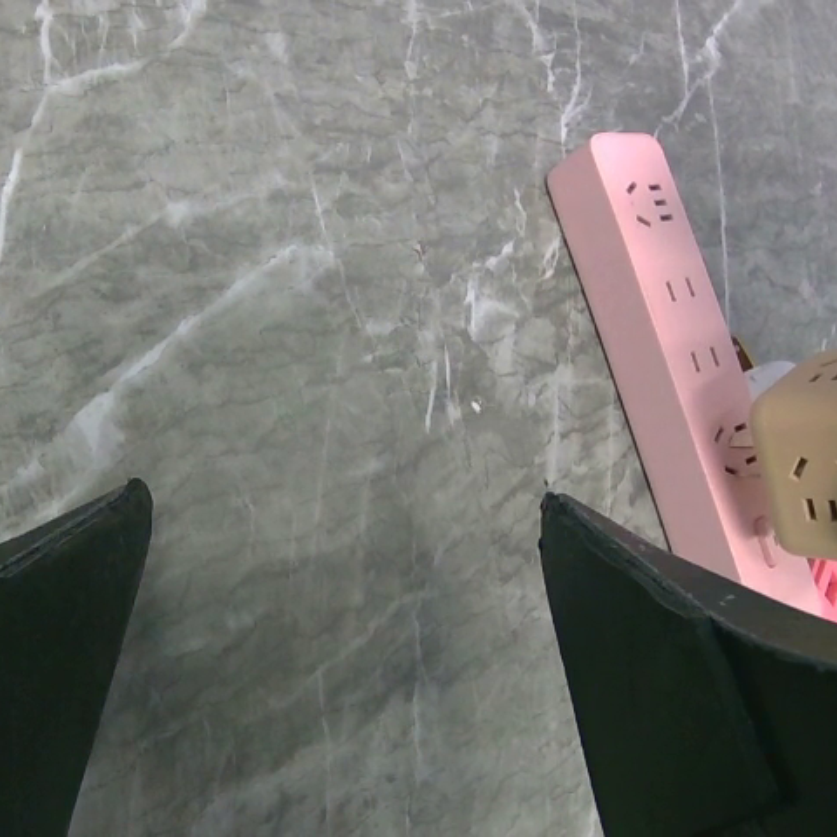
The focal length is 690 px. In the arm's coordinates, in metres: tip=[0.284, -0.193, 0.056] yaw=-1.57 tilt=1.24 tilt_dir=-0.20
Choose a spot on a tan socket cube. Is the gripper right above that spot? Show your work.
Tan socket cube: pixel (834, 422)
Going straight down, the gripper lands at: (266, 529)
Gap right in the picture ≈ 0.142 m
Gap up in the picture ≈ 0.034 m
Picture right, in the arm's axes = (cos(yaw), sin(yaw)) = (cos(-1.57), sin(-1.57)) = (0.001, -1.000)
Picture up, in the arm's axes = (-sin(yaw), cos(yaw)) = (1.000, 0.001)
Move = gap right * picture right + gap up * picture up = 0.142 * (0.001, -1.000) + 0.034 * (1.000, 0.001) = (0.034, -0.142) m
Goal = tip + move = (0.284, -0.193) + (0.034, -0.142) = (0.318, -0.335) m
Length of the move = sqrt(0.034^2 + (-0.142)^2) = 0.146 m
Lined up (within 0.02 m)? 0.146 >= 0.02, so no
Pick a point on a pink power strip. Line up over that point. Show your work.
Pink power strip: pixel (612, 192)
Going straight down, the gripper lands at: (266, 529)
Gap right in the picture ≈ 0.114 m
Gap up in the picture ≈ 0.130 m
Picture right, in the arm's axes = (cos(yaw), sin(yaw)) = (cos(-1.57), sin(-1.57)) = (0.001, -1.000)
Picture up, in the arm's axes = (-sin(yaw), cos(yaw)) = (1.000, 0.001)
Move = gap right * picture right + gap up * picture up = 0.114 * (0.001, -1.000) + 0.130 * (1.000, 0.001) = (0.130, -0.114) m
Goal = tip + move = (0.284, -0.193) + (0.130, -0.114) = (0.414, -0.307) m
Length of the move = sqrt(0.130^2 + (-0.114)^2) = 0.173 m
Lined up already (within 0.02 m)? 0.173 >= 0.02, so no
